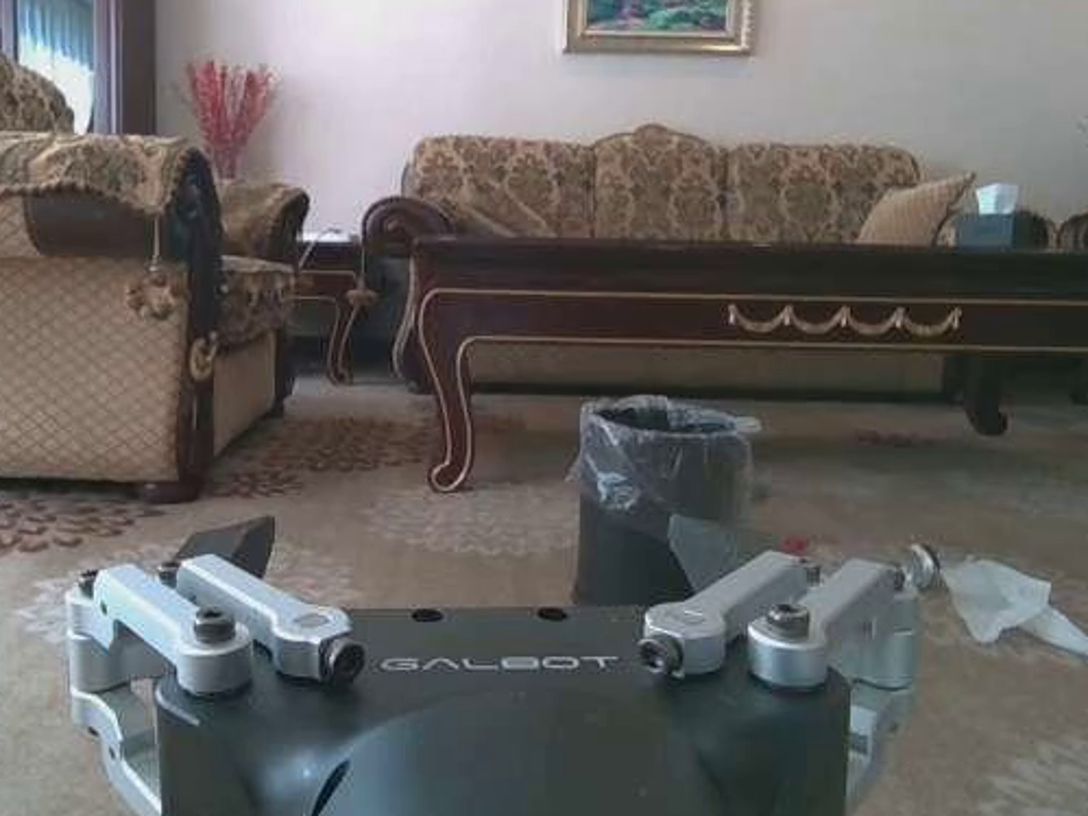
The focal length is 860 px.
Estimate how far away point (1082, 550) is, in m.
1.43
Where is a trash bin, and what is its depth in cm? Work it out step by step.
Position in the image: (663, 472)
Edge pixels: (581, 499), (748, 499)
Apparent size = 748 - 581 = 167 px
True size ≈ 21.7 cm
Distance from the camera = focal length · true size / apparent size = 860 · 21.7 / 167 = 111.7 cm
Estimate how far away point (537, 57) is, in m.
3.69
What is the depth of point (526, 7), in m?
3.67
